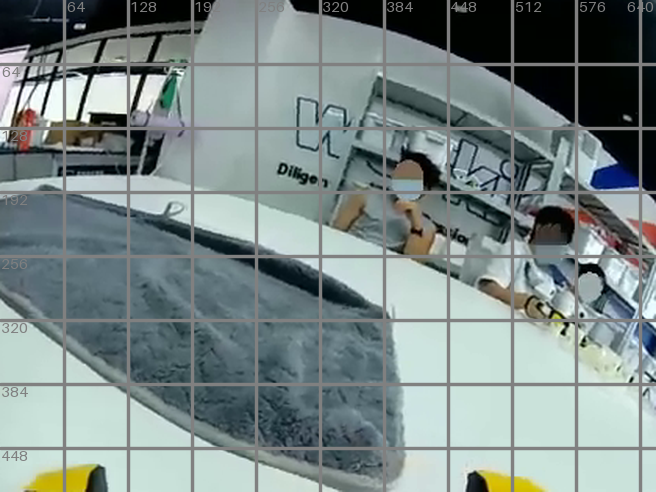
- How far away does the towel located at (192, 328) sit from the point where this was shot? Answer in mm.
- About 235 millimetres.
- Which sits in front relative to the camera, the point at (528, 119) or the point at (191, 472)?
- The point at (191, 472).
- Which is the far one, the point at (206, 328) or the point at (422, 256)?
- The point at (422, 256).
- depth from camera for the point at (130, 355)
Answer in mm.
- About 181 millimetres.
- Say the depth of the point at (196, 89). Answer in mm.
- About 3040 millimetres.
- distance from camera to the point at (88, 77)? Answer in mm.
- About 3343 millimetres.
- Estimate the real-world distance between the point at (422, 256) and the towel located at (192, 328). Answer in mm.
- About 1763 millimetres.
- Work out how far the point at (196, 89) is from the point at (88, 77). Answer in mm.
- About 2132 millimetres.
